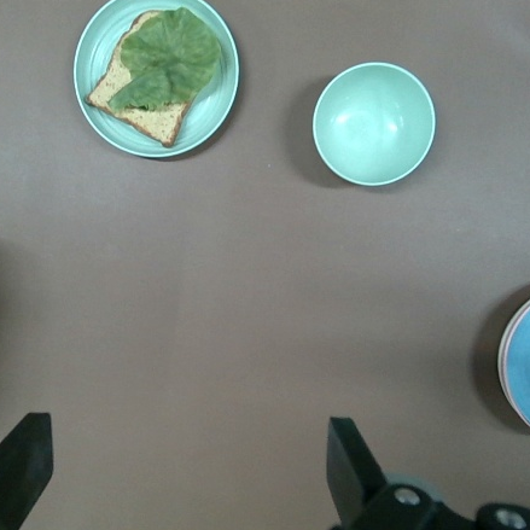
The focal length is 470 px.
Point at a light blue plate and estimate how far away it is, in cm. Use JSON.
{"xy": [112, 19], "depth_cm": 56.7}
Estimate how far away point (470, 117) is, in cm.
56.5
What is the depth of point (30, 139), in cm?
59.8
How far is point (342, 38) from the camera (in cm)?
56.6
